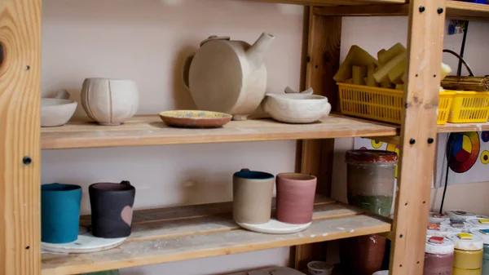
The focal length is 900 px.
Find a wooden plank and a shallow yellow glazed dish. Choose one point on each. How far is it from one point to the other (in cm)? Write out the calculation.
Wooden plank: pixel (219, 135), depth ≈ 170.6 cm
Shallow yellow glazed dish: pixel (195, 118), depth ≈ 172.6 cm
Gap across the image ≈ 5.7 cm
Depth gap = 172.6 - 170.6 = 2.0 cm
Total distance = sqrt(gap across the image^2 + depth gap^2) = sqrt(5.7^2 + 2.0^2) = 6.0 cm
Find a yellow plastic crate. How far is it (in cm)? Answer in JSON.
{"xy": [383, 103], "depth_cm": 199.1}
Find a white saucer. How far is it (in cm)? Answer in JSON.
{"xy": [83, 244], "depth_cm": 168.6}
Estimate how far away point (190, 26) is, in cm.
200.6
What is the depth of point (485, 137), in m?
2.520
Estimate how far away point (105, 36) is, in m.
1.919
